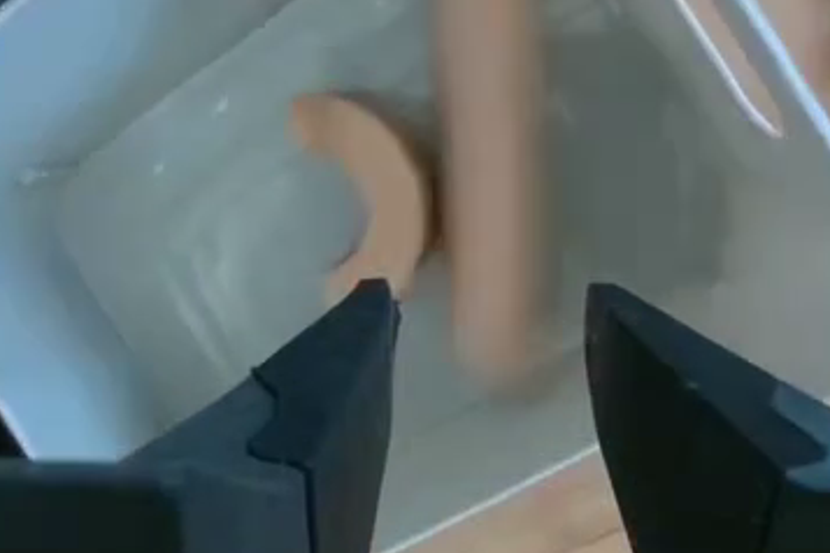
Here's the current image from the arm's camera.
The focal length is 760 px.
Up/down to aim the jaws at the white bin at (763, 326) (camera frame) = down
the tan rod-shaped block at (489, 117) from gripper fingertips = 8.0 centimeters
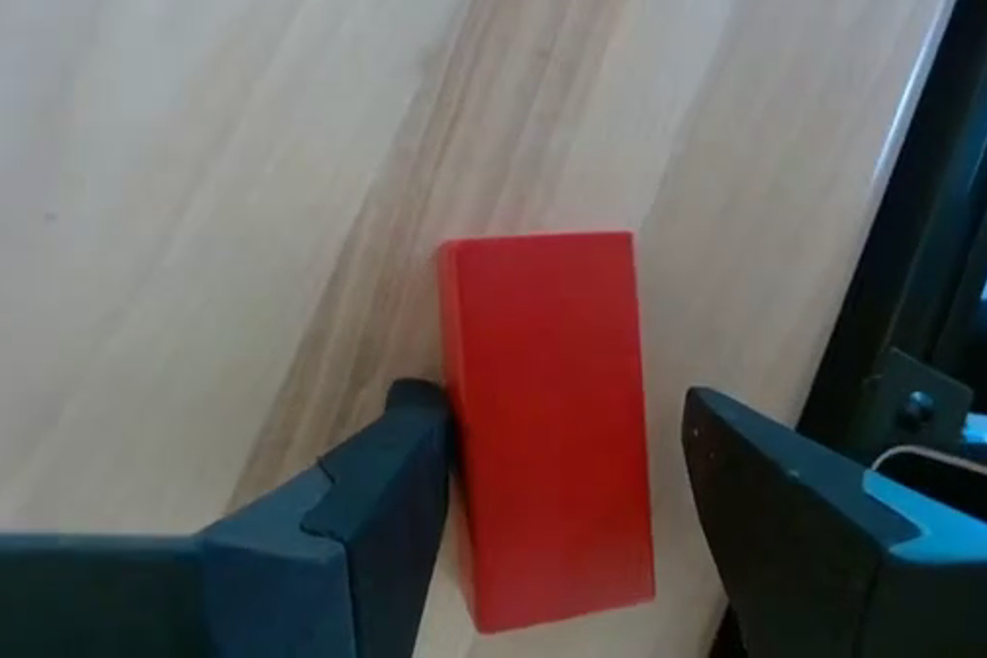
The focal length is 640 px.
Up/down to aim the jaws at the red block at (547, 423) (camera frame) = up
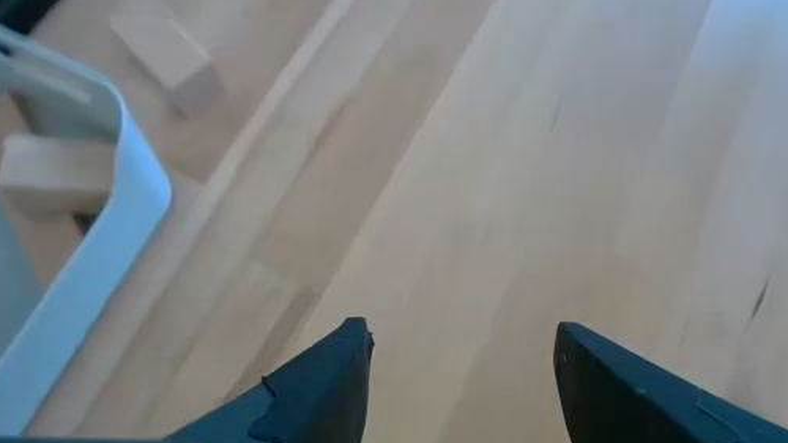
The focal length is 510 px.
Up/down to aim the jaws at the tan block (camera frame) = up
